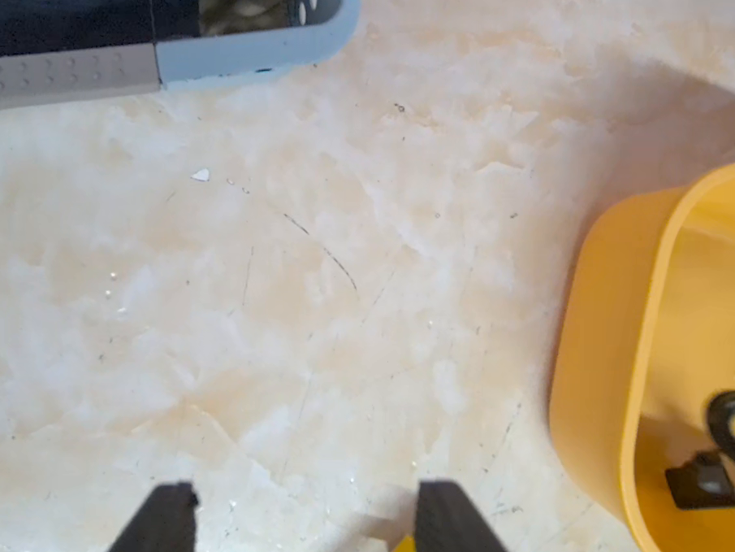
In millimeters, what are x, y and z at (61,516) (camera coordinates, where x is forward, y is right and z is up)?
(225, -127, -92)

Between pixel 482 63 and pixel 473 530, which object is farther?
pixel 482 63

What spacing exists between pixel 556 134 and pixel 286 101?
0.464ft

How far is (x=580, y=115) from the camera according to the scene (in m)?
0.29

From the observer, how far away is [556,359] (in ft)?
0.97

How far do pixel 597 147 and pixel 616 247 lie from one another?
63 millimetres

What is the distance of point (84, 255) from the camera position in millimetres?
219

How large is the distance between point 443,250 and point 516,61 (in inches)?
3.86

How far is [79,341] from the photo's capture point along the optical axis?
221mm

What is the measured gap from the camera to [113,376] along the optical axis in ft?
0.74

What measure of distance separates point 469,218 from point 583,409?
0.303 ft

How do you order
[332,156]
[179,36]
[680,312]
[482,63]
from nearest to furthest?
[179,36], [332,156], [482,63], [680,312]

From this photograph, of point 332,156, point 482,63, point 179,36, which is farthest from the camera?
point 482,63

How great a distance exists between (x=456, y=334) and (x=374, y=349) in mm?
42

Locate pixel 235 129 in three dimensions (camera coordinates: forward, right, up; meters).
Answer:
(0.235, -0.060, 0.062)

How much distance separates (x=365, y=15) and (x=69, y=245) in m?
0.17

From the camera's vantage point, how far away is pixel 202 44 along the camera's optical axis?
150mm

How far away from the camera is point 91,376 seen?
224 mm

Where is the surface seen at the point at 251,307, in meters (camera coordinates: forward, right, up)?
(0.244, -0.053, -0.012)

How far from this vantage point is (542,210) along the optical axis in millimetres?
288

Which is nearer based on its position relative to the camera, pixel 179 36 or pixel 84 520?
pixel 179 36

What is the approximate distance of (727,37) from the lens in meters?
0.32

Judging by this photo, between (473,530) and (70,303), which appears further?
(70,303)
